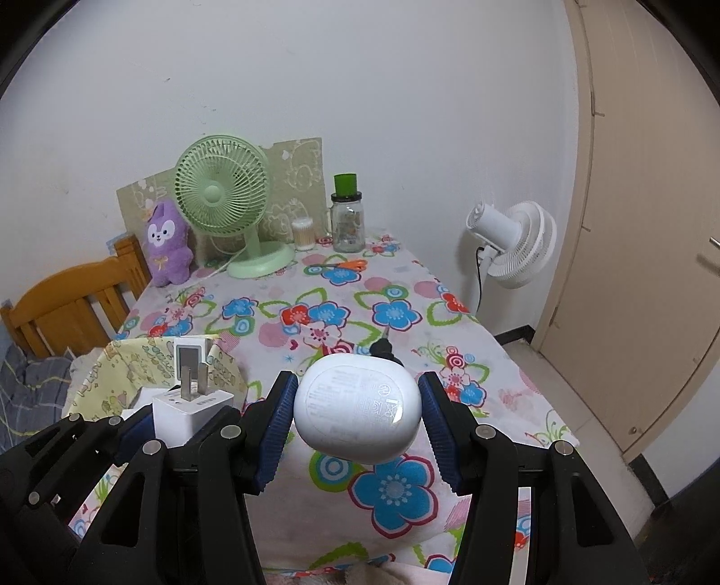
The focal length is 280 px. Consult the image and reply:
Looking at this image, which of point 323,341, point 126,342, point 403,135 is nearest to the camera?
point 126,342

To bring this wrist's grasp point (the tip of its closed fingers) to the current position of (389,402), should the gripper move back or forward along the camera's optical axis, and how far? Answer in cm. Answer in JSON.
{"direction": "back", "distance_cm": 3.1}

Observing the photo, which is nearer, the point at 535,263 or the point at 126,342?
the point at 126,342

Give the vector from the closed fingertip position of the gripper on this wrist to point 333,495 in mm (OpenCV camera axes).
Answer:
(-25, 144, 93)

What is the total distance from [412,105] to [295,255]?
0.528m

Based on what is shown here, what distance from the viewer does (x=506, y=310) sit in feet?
3.861

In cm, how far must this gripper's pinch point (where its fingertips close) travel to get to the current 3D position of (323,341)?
28.3

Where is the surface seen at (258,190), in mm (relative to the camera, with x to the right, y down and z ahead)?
(-185, -219, 460)

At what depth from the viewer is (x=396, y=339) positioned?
402mm

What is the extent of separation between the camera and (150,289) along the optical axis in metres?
0.586

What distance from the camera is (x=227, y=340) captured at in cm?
41.4

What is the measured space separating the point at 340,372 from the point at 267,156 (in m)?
0.678

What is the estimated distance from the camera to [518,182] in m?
0.813

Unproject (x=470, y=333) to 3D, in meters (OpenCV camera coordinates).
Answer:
(0.174, 0.039, 0.402)

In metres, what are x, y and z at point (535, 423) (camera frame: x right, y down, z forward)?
(0.212, 0.137, 0.259)

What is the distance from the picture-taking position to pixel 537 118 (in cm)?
67.1

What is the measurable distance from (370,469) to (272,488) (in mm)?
102

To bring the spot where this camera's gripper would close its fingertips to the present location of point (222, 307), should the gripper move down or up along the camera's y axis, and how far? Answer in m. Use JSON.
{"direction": "up", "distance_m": 0.038}

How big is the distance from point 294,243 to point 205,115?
1.408 feet

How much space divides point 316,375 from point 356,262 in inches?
20.31

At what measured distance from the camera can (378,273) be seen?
566 mm

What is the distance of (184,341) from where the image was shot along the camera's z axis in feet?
0.842

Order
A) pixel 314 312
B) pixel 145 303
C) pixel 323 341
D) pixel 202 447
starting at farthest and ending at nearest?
pixel 145 303
pixel 314 312
pixel 323 341
pixel 202 447

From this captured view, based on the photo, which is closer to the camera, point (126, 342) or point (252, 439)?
point (252, 439)

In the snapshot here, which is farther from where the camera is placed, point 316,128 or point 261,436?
point 316,128

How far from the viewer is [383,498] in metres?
0.217

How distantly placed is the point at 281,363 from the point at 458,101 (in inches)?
32.94
